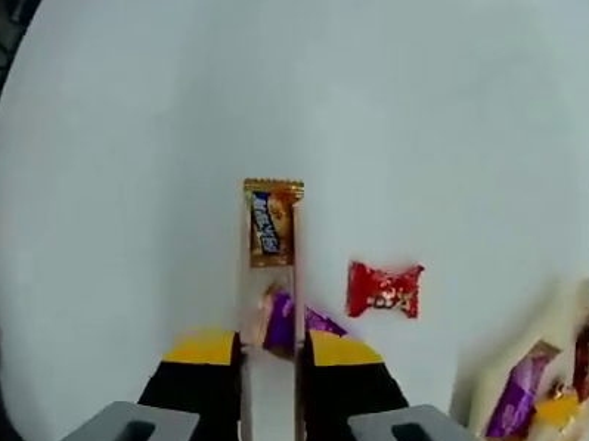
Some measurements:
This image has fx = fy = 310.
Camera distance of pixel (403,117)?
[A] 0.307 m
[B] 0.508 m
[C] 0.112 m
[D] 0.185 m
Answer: D
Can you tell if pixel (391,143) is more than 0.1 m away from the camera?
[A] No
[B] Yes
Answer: B
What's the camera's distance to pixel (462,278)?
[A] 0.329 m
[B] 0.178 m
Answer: B
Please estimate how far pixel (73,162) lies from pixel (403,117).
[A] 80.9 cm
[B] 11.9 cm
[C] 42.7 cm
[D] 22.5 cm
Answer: D
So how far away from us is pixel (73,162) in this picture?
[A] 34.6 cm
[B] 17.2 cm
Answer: B
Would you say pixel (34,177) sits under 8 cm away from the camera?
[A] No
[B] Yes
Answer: A
